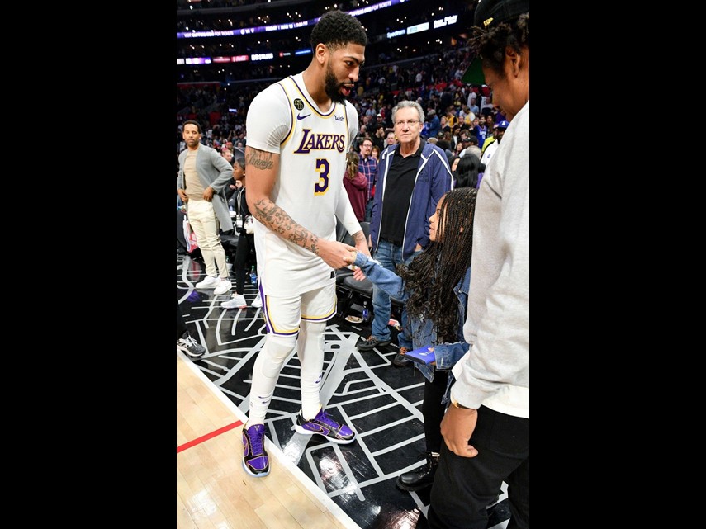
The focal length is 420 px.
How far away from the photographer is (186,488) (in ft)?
6.81

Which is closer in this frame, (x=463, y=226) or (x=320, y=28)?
(x=463, y=226)

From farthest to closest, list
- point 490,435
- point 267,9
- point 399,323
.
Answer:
point 267,9, point 399,323, point 490,435

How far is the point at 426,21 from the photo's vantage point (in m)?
22.0

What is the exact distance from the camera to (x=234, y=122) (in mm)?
26132

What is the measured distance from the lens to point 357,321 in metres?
4.23

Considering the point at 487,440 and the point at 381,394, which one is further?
the point at 381,394

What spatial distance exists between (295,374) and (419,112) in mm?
2356

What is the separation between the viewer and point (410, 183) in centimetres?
353

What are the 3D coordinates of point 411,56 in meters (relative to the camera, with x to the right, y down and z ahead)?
(3.37, -11.97, 23.90)

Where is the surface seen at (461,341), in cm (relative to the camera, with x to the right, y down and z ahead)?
(42, 30, 160)

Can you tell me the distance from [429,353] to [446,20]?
76.6ft

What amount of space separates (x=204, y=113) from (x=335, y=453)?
29.8 meters

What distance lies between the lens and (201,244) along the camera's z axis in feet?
16.6

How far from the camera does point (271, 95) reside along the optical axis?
1.88m

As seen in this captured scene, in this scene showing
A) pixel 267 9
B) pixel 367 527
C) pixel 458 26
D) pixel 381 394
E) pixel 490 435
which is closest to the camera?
pixel 490 435

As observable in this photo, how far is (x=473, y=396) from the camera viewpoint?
1.01 metres

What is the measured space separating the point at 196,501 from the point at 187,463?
30 cm

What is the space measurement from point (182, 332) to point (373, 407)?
6.16ft

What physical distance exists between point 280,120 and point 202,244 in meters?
3.55

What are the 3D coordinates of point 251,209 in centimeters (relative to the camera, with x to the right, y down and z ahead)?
(-50, -27, 204)

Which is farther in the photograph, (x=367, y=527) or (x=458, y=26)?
(x=458, y=26)

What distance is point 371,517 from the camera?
1.94 meters
